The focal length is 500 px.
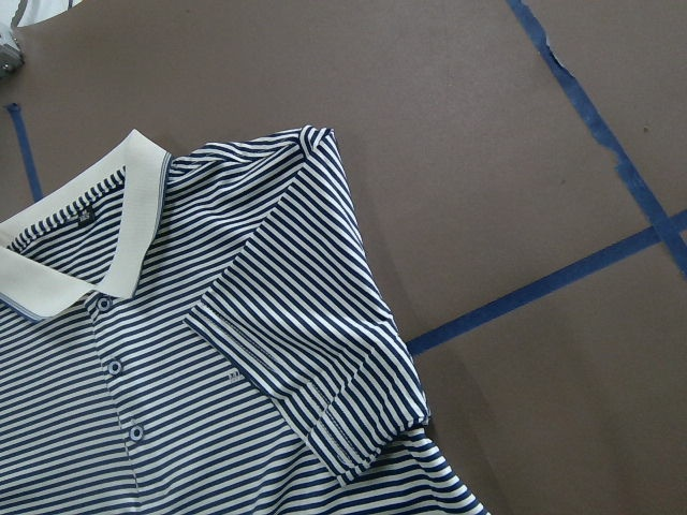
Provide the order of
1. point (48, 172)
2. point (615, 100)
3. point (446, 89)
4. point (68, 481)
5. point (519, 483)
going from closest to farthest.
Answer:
point (519, 483) → point (615, 100) → point (446, 89) → point (68, 481) → point (48, 172)

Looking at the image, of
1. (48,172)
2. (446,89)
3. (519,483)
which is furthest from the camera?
(48,172)

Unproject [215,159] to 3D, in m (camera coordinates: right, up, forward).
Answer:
(-0.096, 0.071, 0.366)

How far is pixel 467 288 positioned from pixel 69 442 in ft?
1.025

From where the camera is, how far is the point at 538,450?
0.285 metres

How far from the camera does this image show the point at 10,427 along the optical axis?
385 mm

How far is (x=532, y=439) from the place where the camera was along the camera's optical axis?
0.287 meters

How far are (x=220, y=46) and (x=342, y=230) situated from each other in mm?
194

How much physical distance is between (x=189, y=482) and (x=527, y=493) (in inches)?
8.55

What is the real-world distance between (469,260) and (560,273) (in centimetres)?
5.4

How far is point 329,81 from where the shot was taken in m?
0.366

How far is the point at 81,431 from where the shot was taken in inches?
14.51

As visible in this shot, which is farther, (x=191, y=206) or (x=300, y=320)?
(x=191, y=206)

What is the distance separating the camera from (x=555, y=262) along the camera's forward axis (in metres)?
0.299

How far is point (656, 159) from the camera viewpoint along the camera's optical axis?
0.961 ft

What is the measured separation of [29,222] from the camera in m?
0.411

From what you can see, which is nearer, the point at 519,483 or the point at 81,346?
the point at 519,483

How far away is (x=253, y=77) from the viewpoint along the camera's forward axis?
38.6 centimetres

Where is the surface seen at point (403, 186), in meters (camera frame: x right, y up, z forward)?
(0.039, 0.047, 0.336)

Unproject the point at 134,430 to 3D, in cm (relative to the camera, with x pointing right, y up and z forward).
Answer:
(-15.0, -12.5, 35.4)

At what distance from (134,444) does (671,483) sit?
0.337 meters

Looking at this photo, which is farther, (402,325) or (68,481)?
(68,481)

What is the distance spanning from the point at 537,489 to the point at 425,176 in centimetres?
20.1
